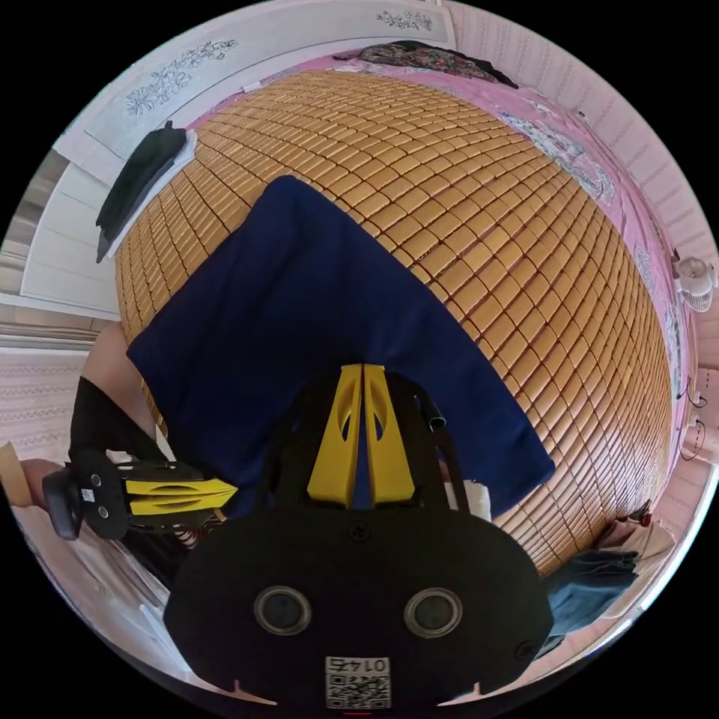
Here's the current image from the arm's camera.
Q: Given 9 cm, is the spot at column 438, row 385 nearer the camera than that?
A: no
Q: Roughly how far is the spot at column 309, row 321 from the spot at column 383, row 355 in the actual scene? [centimetres]
A: 6.5 cm
Q: i need the depth for the spot at column 323, row 287
[centimetres]
A: 16.2 cm
Q: Checking: how far is the spot at column 373, row 272 from my camera right now? [centimetres]
A: 16.1 cm
Q: Depth of the spot at column 309, row 321 from the viewer? [centimetres]
A: 16.3 cm
Q: How far off is the spot at column 412, row 283 from whoever took this picture? [centimetres]
A: 15.8 cm
